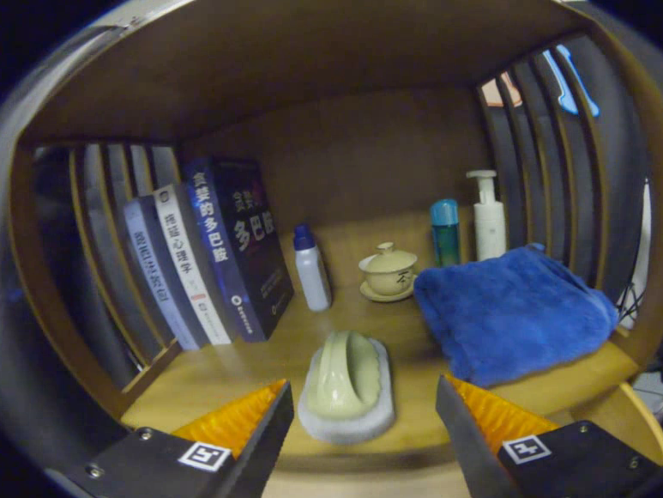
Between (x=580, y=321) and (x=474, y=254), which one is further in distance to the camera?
(x=474, y=254)

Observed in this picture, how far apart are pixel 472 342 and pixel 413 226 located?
291 mm

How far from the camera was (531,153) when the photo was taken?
0.899 feet

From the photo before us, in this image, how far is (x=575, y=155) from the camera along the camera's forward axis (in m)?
0.19

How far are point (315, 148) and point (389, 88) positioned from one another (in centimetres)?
17.2

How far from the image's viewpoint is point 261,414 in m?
0.10

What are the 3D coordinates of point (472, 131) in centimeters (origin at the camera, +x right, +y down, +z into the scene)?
(22.5, -23.5, 39.2)

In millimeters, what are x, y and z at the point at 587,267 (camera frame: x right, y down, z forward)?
(262, 12, 201)

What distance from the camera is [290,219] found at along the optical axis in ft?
1.50

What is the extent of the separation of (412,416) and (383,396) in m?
0.04

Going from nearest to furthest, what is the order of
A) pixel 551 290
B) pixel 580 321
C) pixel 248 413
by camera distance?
1. pixel 248 413
2. pixel 580 321
3. pixel 551 290

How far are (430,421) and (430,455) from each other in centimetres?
3.5

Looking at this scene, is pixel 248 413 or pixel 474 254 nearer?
pixel 248 413

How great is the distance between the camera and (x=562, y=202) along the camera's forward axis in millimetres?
238

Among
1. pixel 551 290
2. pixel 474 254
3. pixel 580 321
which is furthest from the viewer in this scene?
pixel 474 254

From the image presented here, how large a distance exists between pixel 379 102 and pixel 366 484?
1.754 feet

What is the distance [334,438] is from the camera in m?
0.15

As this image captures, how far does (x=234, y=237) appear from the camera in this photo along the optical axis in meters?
0.32

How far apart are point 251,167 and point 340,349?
341 mm

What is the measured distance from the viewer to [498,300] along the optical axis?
218 mm

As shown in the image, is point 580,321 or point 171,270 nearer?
point 580,321

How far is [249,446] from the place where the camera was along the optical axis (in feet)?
0.24

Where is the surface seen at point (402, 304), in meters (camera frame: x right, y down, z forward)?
(0.093, 0.083, 0.354)
